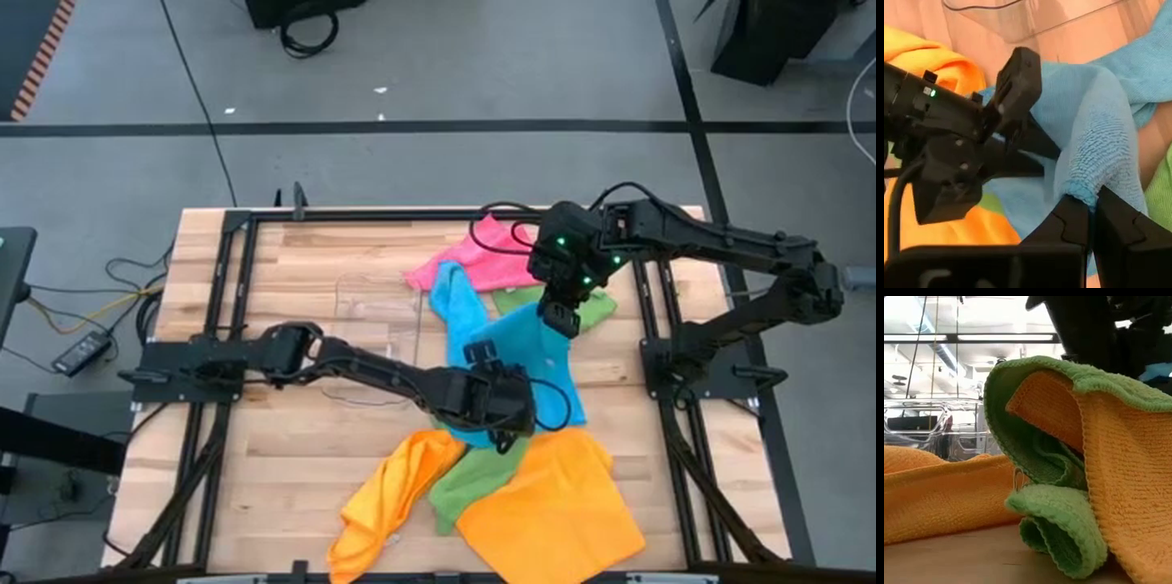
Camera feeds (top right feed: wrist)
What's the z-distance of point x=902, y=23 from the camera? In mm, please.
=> 489 mm.
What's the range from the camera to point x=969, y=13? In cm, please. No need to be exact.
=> 42 cm.
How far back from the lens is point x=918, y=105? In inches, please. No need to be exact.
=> 8 in.
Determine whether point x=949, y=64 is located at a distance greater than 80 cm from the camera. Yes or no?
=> No.
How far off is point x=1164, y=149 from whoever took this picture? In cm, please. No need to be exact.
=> 28 cm.
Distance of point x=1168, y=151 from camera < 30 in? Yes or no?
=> Yes.
